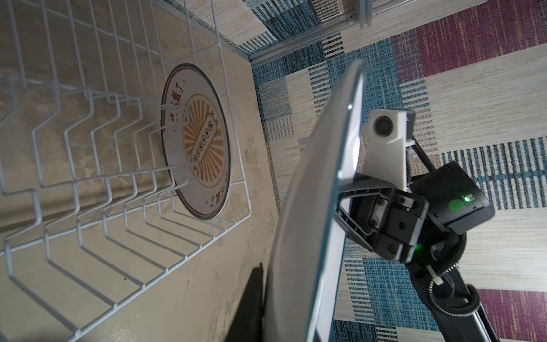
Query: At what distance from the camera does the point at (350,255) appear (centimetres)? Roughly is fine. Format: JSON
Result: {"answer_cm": 74}
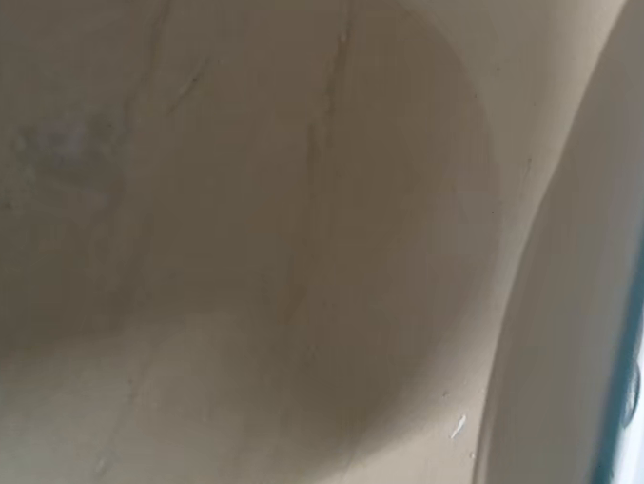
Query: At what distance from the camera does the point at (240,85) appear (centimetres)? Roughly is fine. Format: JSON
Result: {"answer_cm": 13}
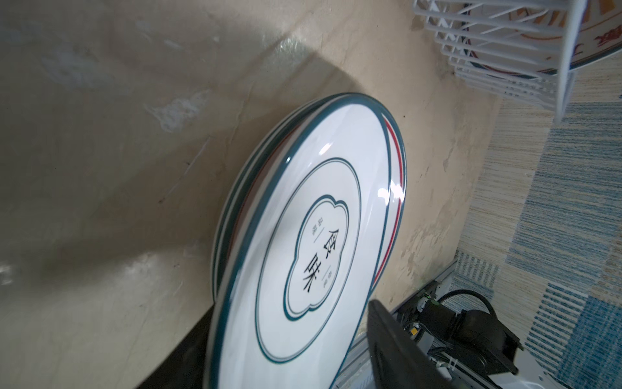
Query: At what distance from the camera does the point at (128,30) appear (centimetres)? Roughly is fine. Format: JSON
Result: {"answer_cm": 9}
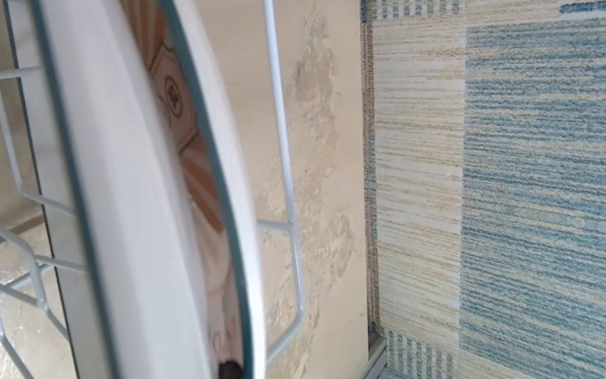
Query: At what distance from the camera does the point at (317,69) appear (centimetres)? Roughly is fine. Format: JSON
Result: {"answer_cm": 46}
